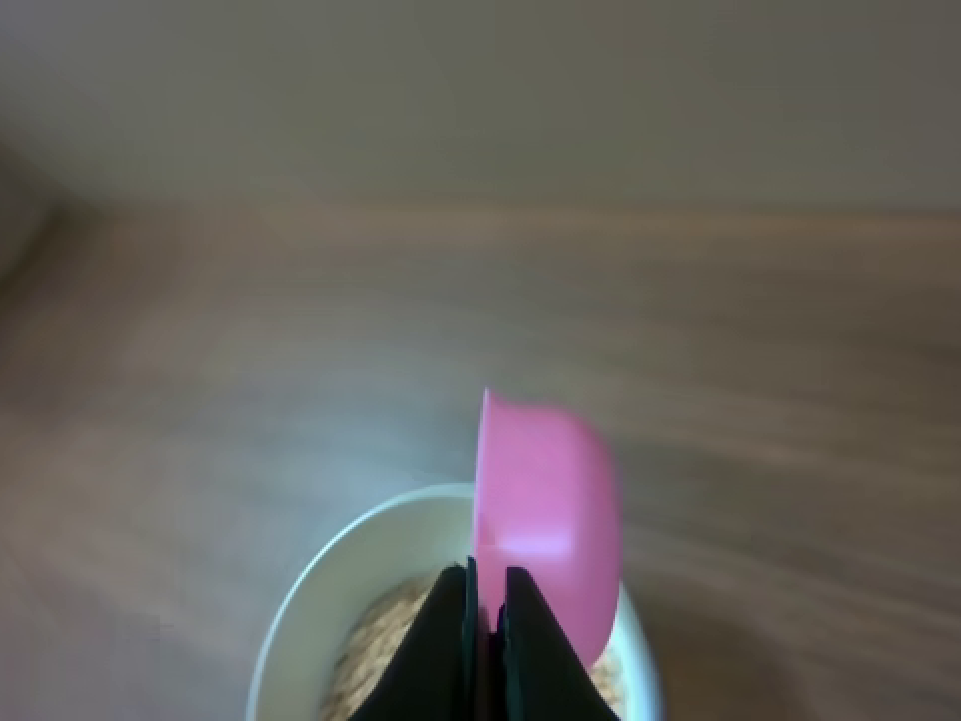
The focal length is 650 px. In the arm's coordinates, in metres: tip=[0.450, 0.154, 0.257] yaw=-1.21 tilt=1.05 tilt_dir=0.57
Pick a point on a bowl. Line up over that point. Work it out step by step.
Bowl: at (407, 539)
Going straight down, the gripper lands: below the picture
Error right in the picture ≈ -0.110 m
Error up in the picture ≈ 0.079 m
Picture right, in the arm's axes = (cos(yaw), sin(yaw)) = (cos(-1.21), sin(-1.21)) = (0.353, -0.936)
Picture up, in the arm's axes = (-sin(yaw), cos(yaw)) = (0.936, 0.353)
Move = error right * picture right + error up * picture up = -0.110 * (0.353, -0.936) + 0.079 * (0.936, 0.353) = (0.035, 0.131) m
Goal = tip + move = (0.450, 0.154) + (0.035, 0.131) = (0.485, 0.285) m
Distance to move = sqrt(0.035^2 + 0.131^2) = 0.136 m
Lined up already (within 0.02 m)? 0.136 >= 0.02, so no
